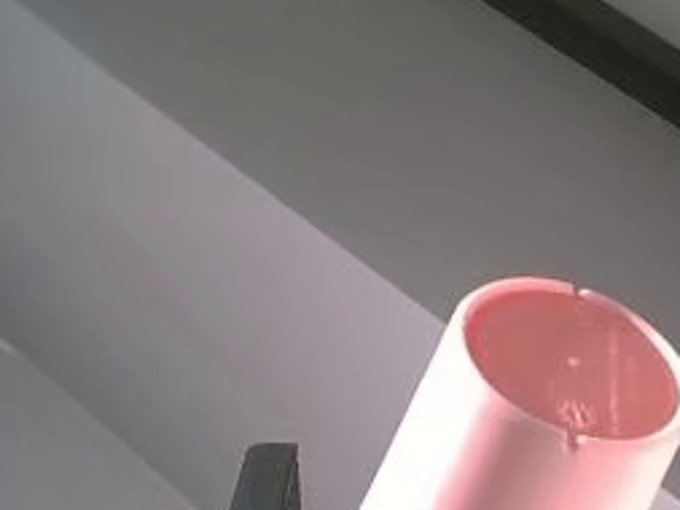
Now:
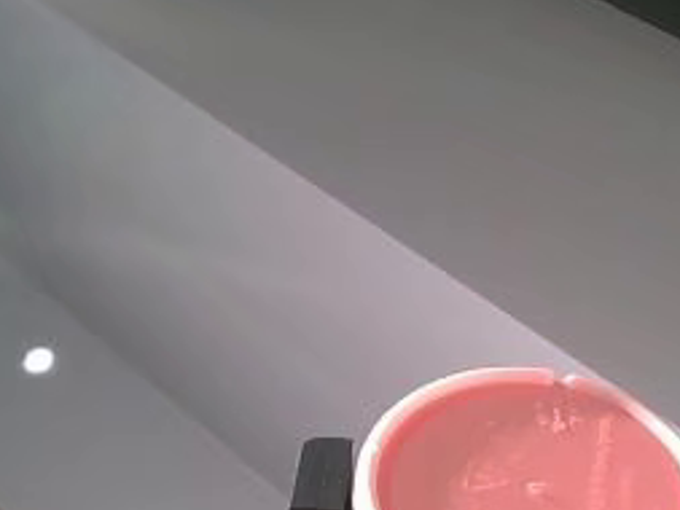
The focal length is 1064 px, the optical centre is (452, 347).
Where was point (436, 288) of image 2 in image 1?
[314, 249]
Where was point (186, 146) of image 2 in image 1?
[62, 89]
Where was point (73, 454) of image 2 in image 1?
out of view
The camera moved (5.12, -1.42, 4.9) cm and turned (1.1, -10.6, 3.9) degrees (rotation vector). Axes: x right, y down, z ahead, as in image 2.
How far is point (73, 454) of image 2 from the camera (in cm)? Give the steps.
In image 1: out of view, so can't triangulate
Depth ≈ 128.2 cm
